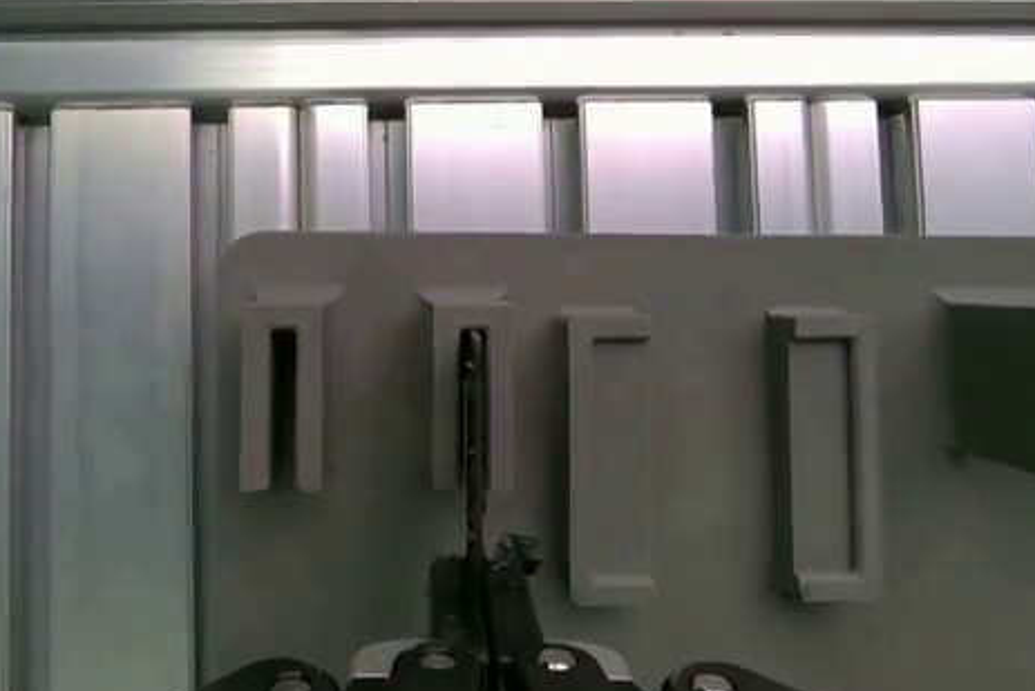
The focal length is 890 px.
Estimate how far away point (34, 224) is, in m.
0.194
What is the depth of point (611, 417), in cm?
18.2
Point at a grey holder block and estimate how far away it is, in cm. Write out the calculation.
Position in the image: (817, 347)
Opposite edges: (821, 310), (828, 601)
Size in pixels = sqrt((828 - 821)**2 + (601 - 310)**2) = 291 px
True size ~ 5.9 cm
Depth = focal length * true size / size in pixels = 890 * 5.9 / 291 = 18.0 cm
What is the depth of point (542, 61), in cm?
20.1
